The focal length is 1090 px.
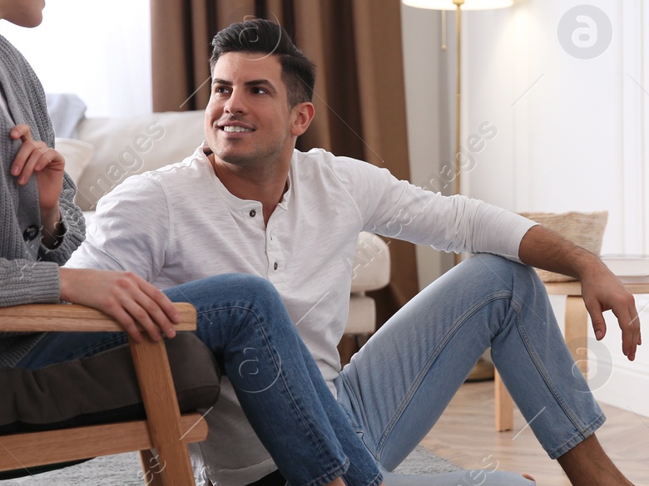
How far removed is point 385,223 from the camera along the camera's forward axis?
191 centimetres

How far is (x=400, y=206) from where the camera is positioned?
1.88m

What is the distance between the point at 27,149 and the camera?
58.8 inches

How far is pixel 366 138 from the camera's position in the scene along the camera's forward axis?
4.14 meters

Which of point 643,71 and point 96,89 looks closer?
point 643,71

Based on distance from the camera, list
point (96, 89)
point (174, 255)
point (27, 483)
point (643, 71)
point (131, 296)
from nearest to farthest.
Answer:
point (131, 296)
point (174, 255)
point (27, 483)
point (643, 71)
point (96, 89)

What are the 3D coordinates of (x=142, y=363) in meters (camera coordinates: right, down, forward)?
(-0.23, 0.15, 1.40)

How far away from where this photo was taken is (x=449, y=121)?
4324 millimetres

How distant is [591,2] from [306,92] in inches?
63.0

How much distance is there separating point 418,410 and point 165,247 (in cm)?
48

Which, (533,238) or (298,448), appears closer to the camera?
(298,448)

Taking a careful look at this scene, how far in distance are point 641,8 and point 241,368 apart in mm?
1963

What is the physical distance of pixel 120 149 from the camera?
3549 millimetres

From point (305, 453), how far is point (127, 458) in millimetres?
1321

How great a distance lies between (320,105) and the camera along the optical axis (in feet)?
13.5

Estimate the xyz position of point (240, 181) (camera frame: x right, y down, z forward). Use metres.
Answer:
(-0.13, -0.10, 1.77)

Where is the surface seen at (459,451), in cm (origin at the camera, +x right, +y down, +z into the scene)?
(33, 50, 263)

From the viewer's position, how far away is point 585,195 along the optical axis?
10.7 feet

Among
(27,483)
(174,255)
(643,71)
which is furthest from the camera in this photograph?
(643,71)

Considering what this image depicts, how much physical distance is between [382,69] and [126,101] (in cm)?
97

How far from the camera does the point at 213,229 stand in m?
1.71

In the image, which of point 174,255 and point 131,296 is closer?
point 131,296

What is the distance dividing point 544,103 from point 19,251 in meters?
2.33
